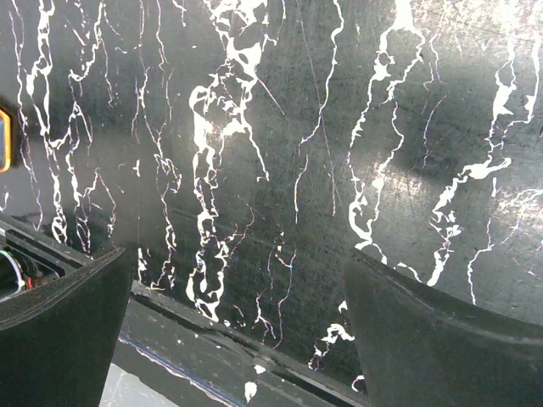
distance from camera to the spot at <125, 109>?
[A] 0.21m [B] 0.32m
B
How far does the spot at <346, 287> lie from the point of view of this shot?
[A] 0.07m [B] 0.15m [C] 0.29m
B
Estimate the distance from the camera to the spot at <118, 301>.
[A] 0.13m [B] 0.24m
A
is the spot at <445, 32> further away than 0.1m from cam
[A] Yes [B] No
A
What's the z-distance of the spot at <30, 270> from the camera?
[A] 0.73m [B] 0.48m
B
